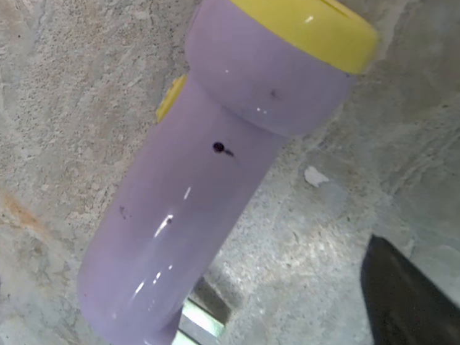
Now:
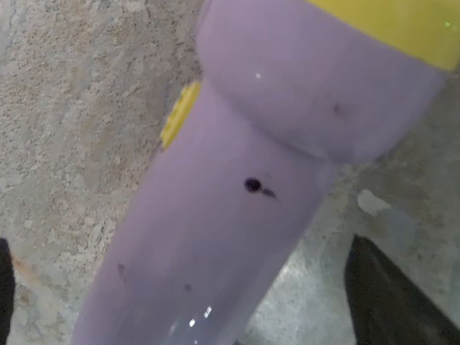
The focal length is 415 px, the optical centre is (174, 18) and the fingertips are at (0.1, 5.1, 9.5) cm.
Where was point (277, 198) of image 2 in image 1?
[235, 157]
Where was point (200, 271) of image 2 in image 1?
[179, 210]
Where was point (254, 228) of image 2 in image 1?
[218, 179]
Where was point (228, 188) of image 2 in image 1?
[201, 149]
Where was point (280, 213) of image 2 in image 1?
[237, 167]
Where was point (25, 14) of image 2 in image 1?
[51, 16]
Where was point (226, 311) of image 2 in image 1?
[195, 247]
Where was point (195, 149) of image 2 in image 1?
[179, 123]
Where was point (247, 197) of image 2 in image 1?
[214, 155]
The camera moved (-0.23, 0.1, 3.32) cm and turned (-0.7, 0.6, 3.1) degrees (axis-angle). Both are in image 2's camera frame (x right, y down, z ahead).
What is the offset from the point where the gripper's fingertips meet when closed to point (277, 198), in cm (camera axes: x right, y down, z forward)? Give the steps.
Match in image 1: (235, 157)
Lens distortion: small
Corrected for the turn = (235, 157) rotated by (0.7, -0.6, -3.1) degrees = (238, 148)
Parallax in y = 148 - 198 = -50 px
Pixels from centre = 148 - 18 = 130 px
Depth = (focal length * move down - pixels from centre * move ahead) / parallax = (415 * 0.1 - 130 * 3.32) / (-50) = (41.5 - 431.6) / (-50) = -390.1 / (-50) = 7.8 cm
Right of the camera ≈ 1.9 cm
Down from the camera ≈ 3.2 cm
From the fingertips = (right, down, depth) - fingertips = (1.9, 3.2, 7.8) - (0.1, 5.1, 9.5) = (1.8, -1.9, -1.7) cm
Between the fingers? no
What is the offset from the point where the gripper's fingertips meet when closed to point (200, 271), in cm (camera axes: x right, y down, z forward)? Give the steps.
Match in image 1: (179, 210)
Lens distortion: small
Corrected for the turn = (179, 210) rotated by (0.7, -0.6, -3.1) degrees = (185, 203)
Parallax in y = 203 - 271 = -68 px
Pixels from centre = 203 - 18 = 185 px
Depth = (focal length * move down - pixels from centre * move ahead) / parallax = (415 * 0.1 - 185 * 3.32) / (-68) = (41.5 - 614.2) / (-68) = -572.7 / (-68) = 8.4 cm
Right of the camera ≈ 0.5 cm
Down from the camera ≈ 4.8 cm
From the fingertips = (right, down, depth) - fingertips = (0.5, 4.8, 8.4) - (0.1, 5.1, 9.5) = (0.4, -0.3, -1.1) cm
Between the fingers? yes
